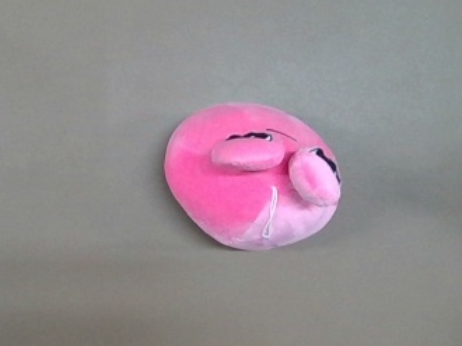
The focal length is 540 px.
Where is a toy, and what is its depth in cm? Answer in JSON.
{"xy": [254, 175], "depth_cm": 51.0}
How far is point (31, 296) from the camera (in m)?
0.694
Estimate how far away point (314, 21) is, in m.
0.630
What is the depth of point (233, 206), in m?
0.540
